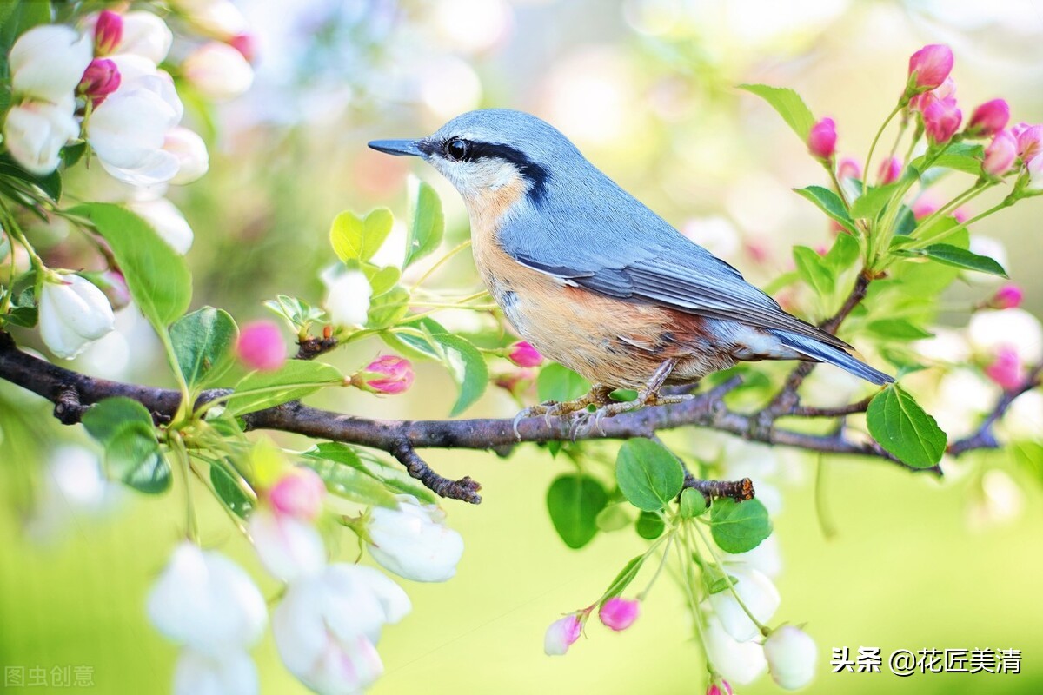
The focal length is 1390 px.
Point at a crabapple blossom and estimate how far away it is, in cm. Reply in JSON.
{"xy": [207, 602], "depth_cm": 27.5}
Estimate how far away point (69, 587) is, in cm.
38.2
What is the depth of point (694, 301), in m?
0.371
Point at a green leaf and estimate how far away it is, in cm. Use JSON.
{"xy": [142, 261], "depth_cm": 28.9}
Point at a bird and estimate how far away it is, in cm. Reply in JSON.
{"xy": [603, 271], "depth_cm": 38.1}
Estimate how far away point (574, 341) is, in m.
0.365
